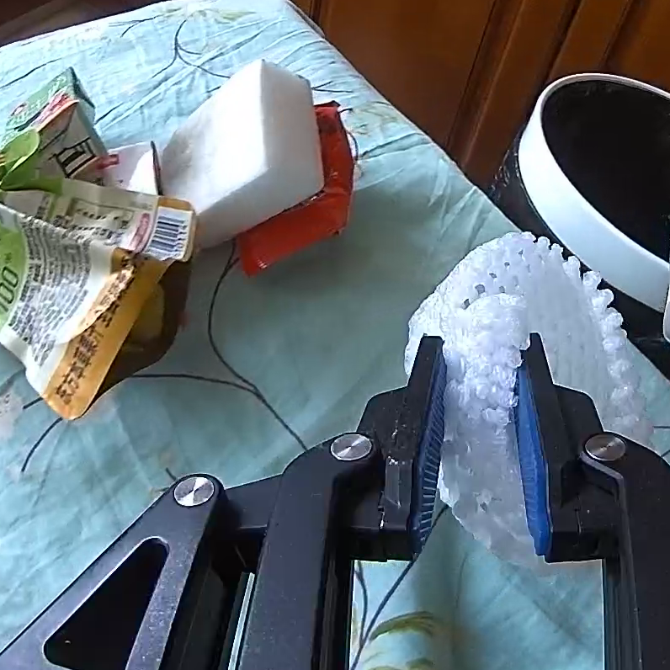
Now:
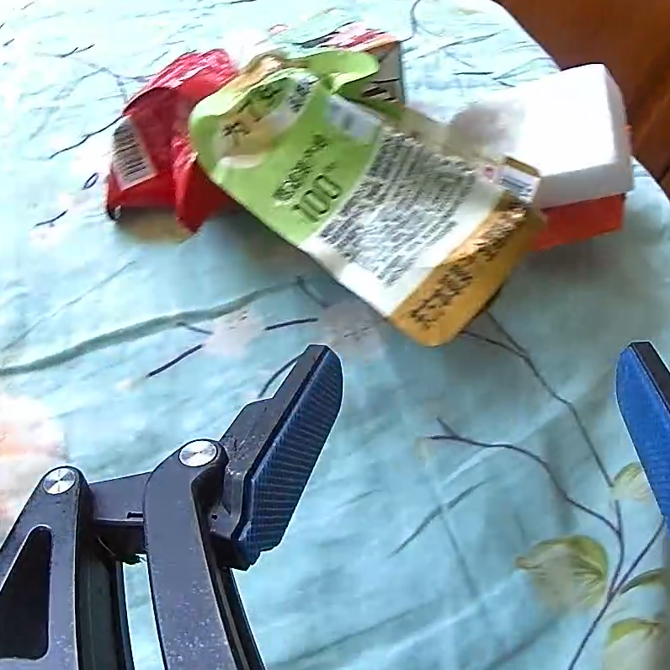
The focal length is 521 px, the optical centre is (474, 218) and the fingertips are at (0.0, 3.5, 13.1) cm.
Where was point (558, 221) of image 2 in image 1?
[267, 238]
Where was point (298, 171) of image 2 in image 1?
out of view
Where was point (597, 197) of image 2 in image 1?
[292, 205]
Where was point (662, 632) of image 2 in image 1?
out of view
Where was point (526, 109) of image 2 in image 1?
[205, 129]
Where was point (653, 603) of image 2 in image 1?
[407, 650]
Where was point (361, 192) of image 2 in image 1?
[30, 275]
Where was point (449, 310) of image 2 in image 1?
[82, 382]
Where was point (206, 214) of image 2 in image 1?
out of view
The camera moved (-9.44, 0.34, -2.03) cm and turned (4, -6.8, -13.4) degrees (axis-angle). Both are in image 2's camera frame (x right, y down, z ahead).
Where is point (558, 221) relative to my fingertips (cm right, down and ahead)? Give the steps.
Match in image 1: (267, 238)
Lens distortion: small
Without the rotation = (267, 238) rotated by (-4, 6.8, 13.4) degrees = (332, 233)
Parallax in x = 332 − 558 = -226 px
Pixels from centre = 332 − 474 = -142 px
Depth = (focal length × move right − pixels from centre × move ahead) ÷ parallax = (521 × (-9.44) − (-142) × (-2.03)) ÷ (-226) = (-4918.24 − 288.26) ÷ (-226) = -5206.5 ÷ (-226) = 23.0 cm
Right of the camera = (x − centre x) × depth ÷ focal length = (558 − 474) × 23.0 ÷ 521 = 3.7 cm
Down from the camera = (y − centre y) × depth ÷ focal length = (221 − 218) × 23.0 ÷ 521 = 0.1 cm
From the fingertips = (right, down, depth) − fingertips = (3.7, 0.1, 23.0) − (0.0, 3.5, 13.1) = (3.7, -3.4, 9.9) cm
Between the fingers? no
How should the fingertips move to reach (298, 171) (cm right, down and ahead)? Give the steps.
Match in image 1: out of view, so can't triangulate
Estimated depth ≈ 15.7 cm
Right of the camera ≈ -5.5 cm
Down from the camera ≈ -1.5 cm
From the fingertips = (right, down, depth) − fingertips = (-5.5, -1.5, 15.7) − (0.0, 3.5, 13.1) = (-5.5, -5.0, 2.6) cm
Between the fingers? no
